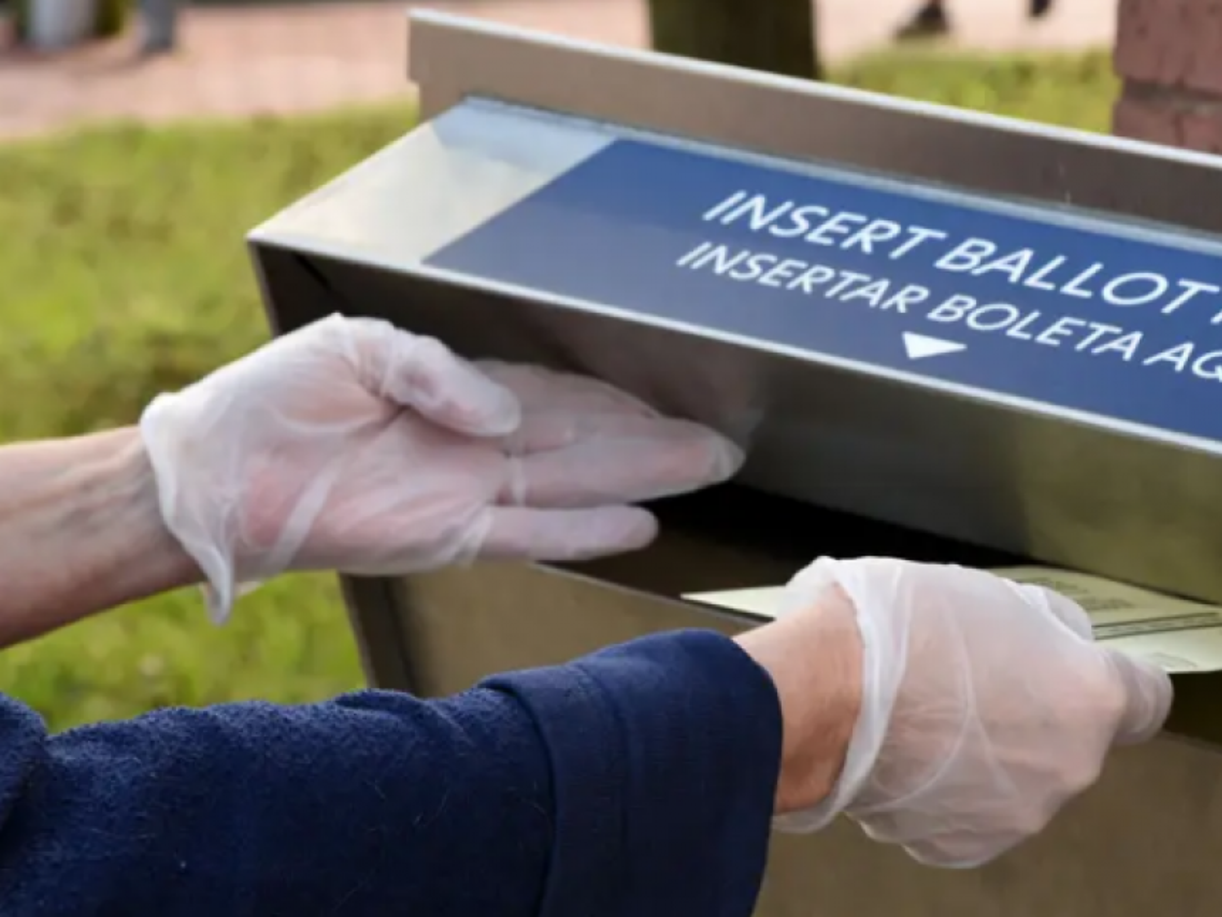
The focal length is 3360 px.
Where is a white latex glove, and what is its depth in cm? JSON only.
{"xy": [409, 459], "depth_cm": 121.4}
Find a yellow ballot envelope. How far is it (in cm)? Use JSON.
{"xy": [1145, 621], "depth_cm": 108.3}
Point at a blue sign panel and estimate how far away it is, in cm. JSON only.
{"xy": [1050, 314], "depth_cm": 108.5}
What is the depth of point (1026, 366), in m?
1.062
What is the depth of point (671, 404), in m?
1.216
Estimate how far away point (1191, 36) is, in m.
1.303
